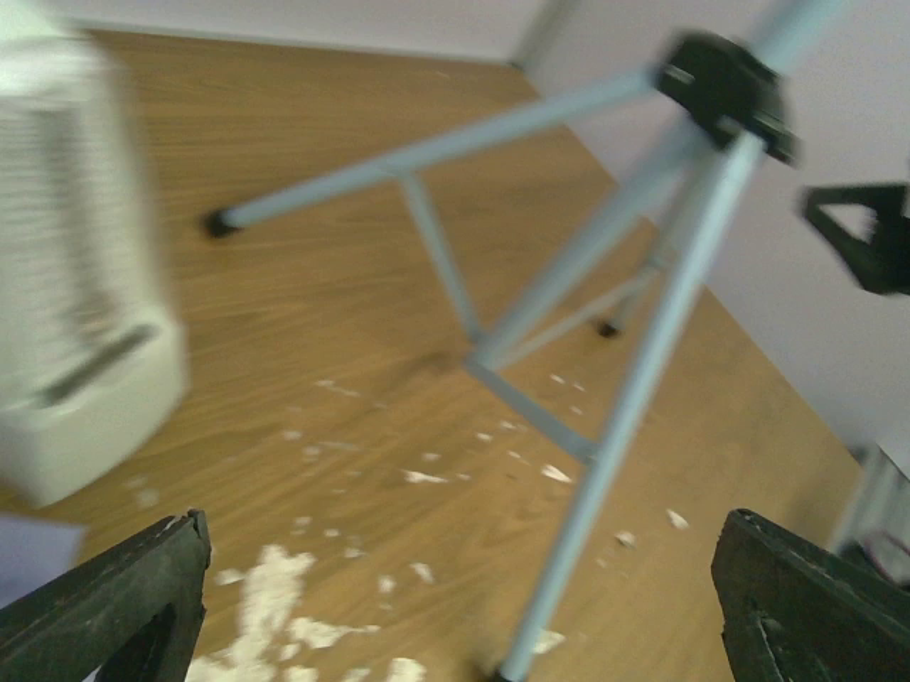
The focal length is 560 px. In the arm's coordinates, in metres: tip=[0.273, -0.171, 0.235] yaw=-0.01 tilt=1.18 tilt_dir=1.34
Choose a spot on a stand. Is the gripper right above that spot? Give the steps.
Stand: at (721, 81)
Going straight down, the gripper lands: below the picture
Gap right in the picture: about 0.101 m
Gap up in the picture: about 0.188 m
Picture right, in the arm's axes = (cos(yaw), sin(yaw)) = (cos(-0.01), sin(-0.01)) = (1.000, -0.010)
Picture up, in the arm's axes = (-sin(yaw), cos(yaw)) = (0.010, 1.000)
Move = gap right * picture right + gap up * picture up = 0.101 * (1.000, -0.010) + 0.188 * (0.010, 1.000) = (0.103, 0.187) m
New position = tip + move = (0.273, -0.171) + (0.103, 0.187) = (0.376, 0.016) m
Distance to move = sqrt(0.103^2 + 0.187^2) = 0.213 m
Lined up (within 0.02 m)? 0.213 >= 0.02, so no
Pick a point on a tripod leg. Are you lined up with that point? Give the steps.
Tripod leg: at (731, 171)
Going straight down, the gripper lands: below the picture
Gap right in the picture: about 0.116 m
Gap up in the picture: about 0.162 m
Picture right, in the arm's axes = (cos(yaw), sin(yaw)) = (cos(-0.01), sin(-0.01)) = (1.000, -0.010)
Picture up, in the arm's axes = (-sin(yaw), cos(yaw)) = (0.010, 1.000)
Move = gap right * picture right + gap up * picture up = 0.116 * (1.000, -0.010) + 0.162 * (0.010, 1.000) = (0.118, 0.161) m
New position = tip + move = (0.273, -0.171) + (0.118, 0.161) = (0.391, -0.010) m
Distance to move = sqrt(0.118^2 + 0.161^2) = 0.200 m
Lined up (within 0.02 m)? 0.200 >= 0.02, so no
